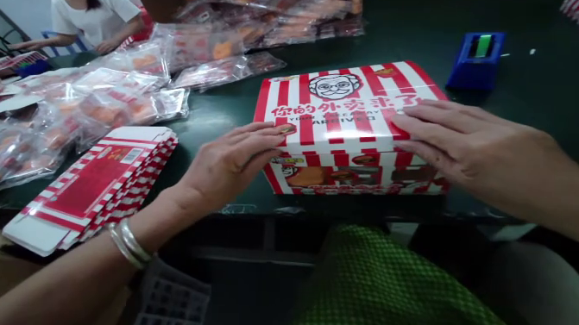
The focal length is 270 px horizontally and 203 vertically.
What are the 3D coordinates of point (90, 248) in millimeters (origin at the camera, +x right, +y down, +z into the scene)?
(-167, 97, 226)

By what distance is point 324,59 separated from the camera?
841mm

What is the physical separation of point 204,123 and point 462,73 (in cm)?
48.2

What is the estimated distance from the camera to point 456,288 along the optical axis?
0.48 meters

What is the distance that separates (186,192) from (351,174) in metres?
0.19

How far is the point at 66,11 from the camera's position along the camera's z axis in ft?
3.30

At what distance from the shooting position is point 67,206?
38.2 centimetres

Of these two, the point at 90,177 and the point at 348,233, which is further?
the point at 348,233

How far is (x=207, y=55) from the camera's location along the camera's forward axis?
68.8 centimetres

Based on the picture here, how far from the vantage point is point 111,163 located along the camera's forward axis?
428mm

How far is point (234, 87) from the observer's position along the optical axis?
2.196ft

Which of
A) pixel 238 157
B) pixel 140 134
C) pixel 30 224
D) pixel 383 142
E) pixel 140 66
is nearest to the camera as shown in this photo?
pixel 238 157

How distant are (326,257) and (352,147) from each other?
1.208ft

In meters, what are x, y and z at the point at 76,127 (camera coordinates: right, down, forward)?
(-0.476, -0.097, 0.526)

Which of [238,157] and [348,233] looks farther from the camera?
[348,233]

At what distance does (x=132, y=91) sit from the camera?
1.906 feet

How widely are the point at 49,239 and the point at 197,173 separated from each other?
29.0cm

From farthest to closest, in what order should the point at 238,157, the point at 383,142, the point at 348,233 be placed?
the point at 348,233 → the point at 383,142 → the point at 238,157

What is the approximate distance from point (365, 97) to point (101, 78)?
0.75 metres

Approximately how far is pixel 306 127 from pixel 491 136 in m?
0.15

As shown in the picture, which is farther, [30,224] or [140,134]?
[140,134]

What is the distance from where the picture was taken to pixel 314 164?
316 millimetres

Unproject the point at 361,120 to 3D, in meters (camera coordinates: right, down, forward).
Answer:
(0.074, -0.060, 0.299)
